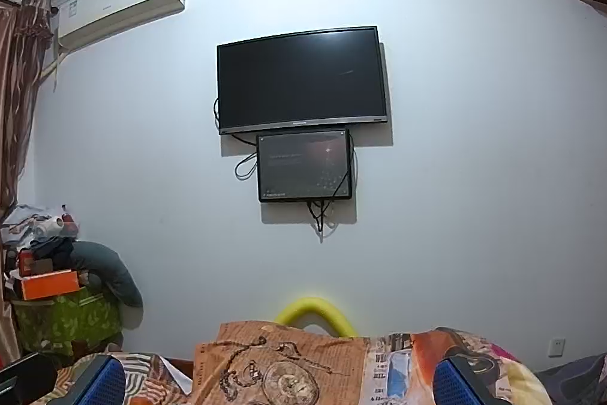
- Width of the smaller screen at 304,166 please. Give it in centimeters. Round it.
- Roughly 41 centimeters
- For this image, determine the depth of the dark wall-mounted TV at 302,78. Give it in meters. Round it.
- Roughly 1.45 meters
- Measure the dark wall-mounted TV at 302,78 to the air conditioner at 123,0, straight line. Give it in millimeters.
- Roughly 1126 millimeters
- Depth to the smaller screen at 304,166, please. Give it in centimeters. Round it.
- Roughly 150 centimeters
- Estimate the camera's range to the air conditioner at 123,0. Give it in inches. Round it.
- Roughly 60 inches
